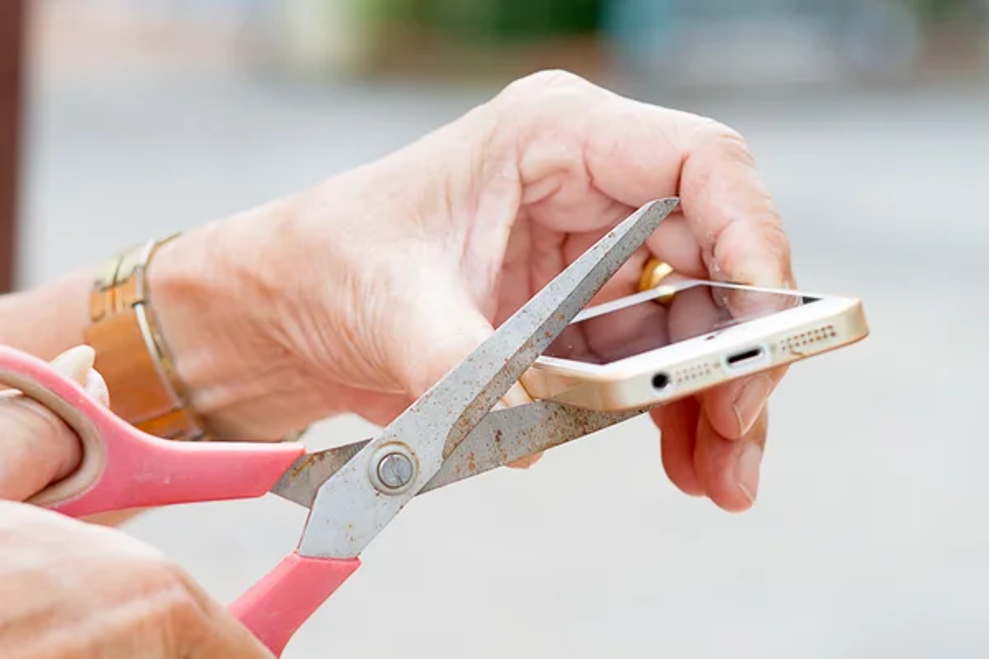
measured depth of the spot at (439, 305) ... 44.0 cm
the metal scissor blade at (464, 399) distance from viewpoint ... 39.7 cm
direct distance the smartphone at (686, 343)–the metal scissor blade at (464, 399) ... 3.9 cm
